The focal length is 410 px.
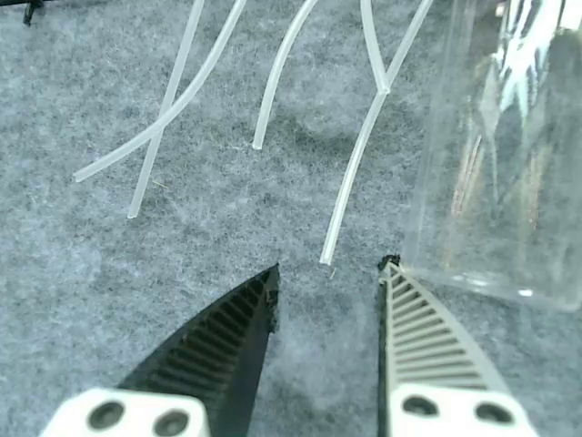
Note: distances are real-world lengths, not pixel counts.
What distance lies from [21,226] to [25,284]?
0.022 m

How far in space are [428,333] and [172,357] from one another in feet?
0.193

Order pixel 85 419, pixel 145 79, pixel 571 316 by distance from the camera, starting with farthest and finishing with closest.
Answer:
pixel 145 79 > pixel 571 316 > pixel 85 419

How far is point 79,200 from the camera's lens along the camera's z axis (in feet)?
0.491

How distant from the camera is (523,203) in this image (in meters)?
0.126

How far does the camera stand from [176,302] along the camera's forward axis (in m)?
0.142

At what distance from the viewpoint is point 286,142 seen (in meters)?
0.138

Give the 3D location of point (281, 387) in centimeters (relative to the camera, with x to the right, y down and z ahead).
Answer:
(-0.3, 5.5, 13.4)

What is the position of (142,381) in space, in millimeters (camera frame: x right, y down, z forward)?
(-30, 33, 84)

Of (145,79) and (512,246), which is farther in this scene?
(145,79)

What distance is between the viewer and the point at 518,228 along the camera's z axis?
0.126 m

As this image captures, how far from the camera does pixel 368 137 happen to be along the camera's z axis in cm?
13.4

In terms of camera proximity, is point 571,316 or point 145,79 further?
point 145,79

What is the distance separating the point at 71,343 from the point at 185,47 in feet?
0.369

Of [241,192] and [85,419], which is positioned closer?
[85,419]

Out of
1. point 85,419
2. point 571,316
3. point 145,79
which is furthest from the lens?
point 145,79

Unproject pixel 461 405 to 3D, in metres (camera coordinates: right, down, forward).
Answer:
(0.030, 0.033, 0.073)

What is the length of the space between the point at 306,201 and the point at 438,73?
2.32 inches

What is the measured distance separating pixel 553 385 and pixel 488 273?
0.124ft

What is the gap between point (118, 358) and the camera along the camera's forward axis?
144 millimetres

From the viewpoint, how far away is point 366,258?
0.133m

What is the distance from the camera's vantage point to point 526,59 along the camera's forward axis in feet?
0.418

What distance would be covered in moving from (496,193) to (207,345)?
9.6 centimetres
